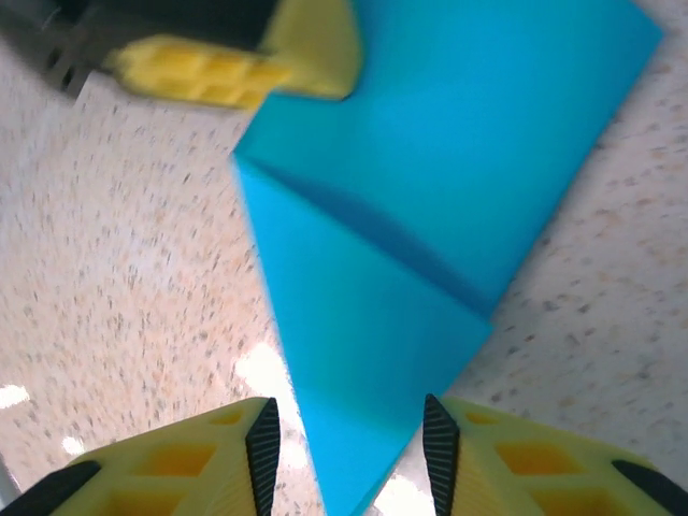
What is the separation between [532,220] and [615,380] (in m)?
0.054

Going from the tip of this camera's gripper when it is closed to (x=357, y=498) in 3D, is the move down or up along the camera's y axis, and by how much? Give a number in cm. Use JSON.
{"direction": "down", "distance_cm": 3.8}

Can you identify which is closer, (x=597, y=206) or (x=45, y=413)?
(x=597, y=206)

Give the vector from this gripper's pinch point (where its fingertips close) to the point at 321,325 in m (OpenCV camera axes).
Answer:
(-0.008, -0.016, 0.033)

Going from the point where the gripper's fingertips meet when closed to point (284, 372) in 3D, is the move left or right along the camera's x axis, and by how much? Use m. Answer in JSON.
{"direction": "left", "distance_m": 0.026}

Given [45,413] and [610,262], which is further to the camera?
[45,413]

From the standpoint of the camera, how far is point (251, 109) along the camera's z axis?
13.8cm

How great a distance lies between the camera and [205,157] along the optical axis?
203 mm

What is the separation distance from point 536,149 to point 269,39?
86mm

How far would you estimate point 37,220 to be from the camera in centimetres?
24.7

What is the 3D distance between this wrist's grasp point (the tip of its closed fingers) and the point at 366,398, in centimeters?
3.4

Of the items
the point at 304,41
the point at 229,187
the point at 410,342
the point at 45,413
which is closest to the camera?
the point at 304,41

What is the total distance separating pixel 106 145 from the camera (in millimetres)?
232

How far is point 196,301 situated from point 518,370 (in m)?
0.138

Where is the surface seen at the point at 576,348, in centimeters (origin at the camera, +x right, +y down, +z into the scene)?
(7.3, 2.7, 13.2)

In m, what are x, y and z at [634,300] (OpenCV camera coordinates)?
(0.088, 0.012, 0.127)

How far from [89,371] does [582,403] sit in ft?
0.722

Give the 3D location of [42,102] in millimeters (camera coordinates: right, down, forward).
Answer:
(-191, -101, 262)

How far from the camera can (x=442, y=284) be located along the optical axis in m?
0.132

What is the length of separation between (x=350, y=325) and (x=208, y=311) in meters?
0.090

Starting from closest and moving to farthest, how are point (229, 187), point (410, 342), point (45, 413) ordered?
1. point (410, 342)
2. point (229, 187)
3. point (45, 413)

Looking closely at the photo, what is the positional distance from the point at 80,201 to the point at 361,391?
0.663ft

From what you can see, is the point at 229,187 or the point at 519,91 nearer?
the point at 519,91

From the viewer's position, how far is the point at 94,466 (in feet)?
0.203

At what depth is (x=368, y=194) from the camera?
0.430 feet

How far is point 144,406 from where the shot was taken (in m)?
0.195

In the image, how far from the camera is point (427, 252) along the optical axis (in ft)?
0.433
